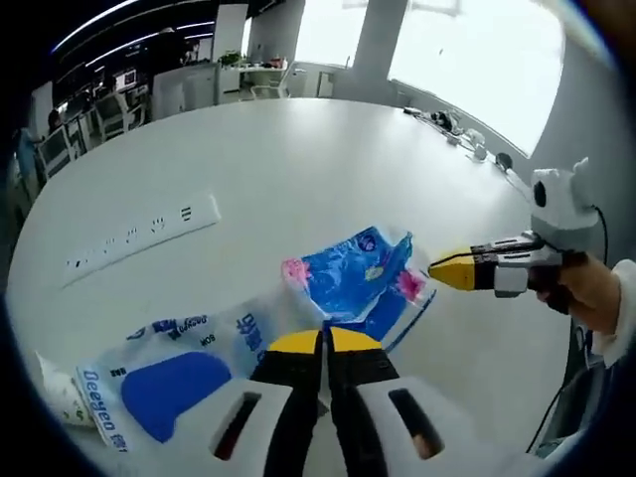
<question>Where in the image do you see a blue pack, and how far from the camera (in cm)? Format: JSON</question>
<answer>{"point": [358, 278], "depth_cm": 19}</answer>
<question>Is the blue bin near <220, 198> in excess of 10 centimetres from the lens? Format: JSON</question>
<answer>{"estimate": null}</answer>
